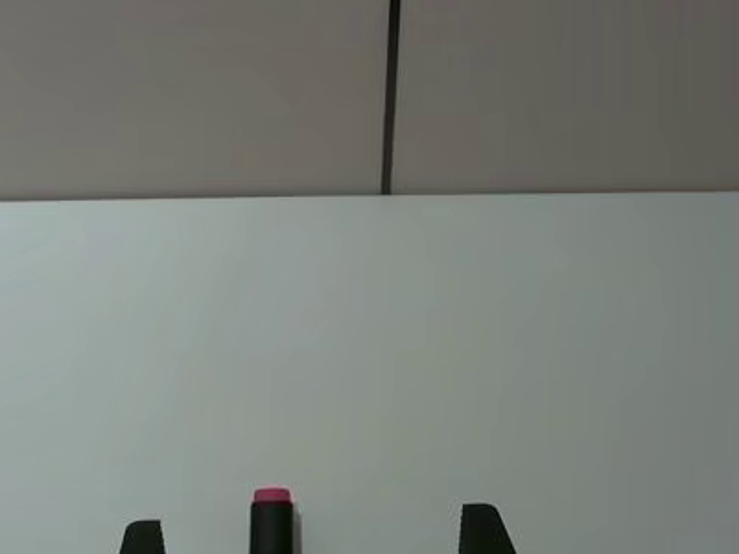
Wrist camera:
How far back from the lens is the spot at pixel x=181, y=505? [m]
0.246 m
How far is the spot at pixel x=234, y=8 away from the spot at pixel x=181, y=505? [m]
0.190 m
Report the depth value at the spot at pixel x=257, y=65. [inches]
12.0 in
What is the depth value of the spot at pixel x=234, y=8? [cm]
28.6 cm
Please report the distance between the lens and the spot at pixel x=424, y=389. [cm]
28.7 cm
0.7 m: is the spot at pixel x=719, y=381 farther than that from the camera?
No
